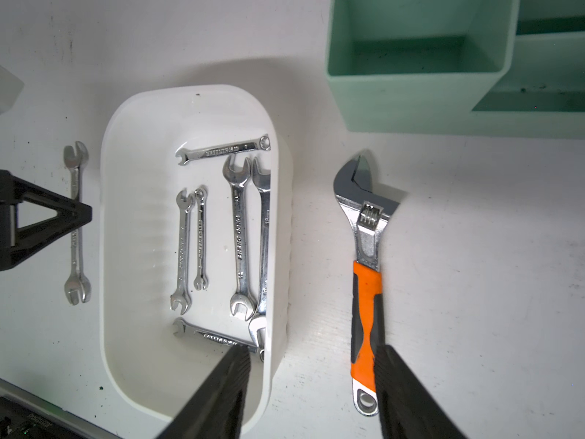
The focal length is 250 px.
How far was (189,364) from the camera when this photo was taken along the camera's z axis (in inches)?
9.77

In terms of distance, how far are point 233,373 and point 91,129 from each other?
344 mm

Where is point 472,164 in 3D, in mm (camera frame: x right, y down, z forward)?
(137, -39, 181)

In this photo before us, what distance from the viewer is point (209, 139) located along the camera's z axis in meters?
0.25

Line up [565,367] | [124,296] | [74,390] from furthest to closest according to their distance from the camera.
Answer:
1. [74,390]
2. [124,296]
3. [565,367]

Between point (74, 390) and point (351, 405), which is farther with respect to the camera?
point (74, 390)

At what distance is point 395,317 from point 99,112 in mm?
379

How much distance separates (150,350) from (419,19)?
13.50 inches

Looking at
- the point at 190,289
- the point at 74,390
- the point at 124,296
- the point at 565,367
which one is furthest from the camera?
the point at 74,390

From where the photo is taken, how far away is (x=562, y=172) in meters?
0.16

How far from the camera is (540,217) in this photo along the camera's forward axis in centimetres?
16.8

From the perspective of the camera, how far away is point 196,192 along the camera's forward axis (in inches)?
10.12

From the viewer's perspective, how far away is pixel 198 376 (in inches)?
9.29

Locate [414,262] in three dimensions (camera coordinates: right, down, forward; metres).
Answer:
(0.100, 0.032, 0.196)

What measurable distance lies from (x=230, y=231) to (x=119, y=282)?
0.357 feet

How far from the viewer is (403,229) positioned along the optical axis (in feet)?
0.65

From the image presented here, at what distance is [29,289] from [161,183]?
26.4 centimetres

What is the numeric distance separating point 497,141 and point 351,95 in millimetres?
124

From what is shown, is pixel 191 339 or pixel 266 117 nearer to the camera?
pixel 266 117

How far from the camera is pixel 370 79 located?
122 millimetres

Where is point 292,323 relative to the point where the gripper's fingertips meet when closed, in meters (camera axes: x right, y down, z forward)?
(-0.005, 0.042, 0.138)

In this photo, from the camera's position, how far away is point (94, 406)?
32.3 centimetres

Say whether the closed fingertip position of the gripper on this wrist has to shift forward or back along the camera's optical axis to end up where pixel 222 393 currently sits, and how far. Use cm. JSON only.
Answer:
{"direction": "back", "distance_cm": 2.1}

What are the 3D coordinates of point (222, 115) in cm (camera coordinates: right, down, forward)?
(-6.5, -9.1, 23.5)

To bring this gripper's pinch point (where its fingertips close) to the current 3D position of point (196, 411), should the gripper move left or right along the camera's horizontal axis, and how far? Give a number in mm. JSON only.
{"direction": "left", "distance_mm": 30}

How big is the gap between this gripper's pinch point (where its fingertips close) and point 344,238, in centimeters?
13.0

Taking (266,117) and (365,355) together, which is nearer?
(266,117)
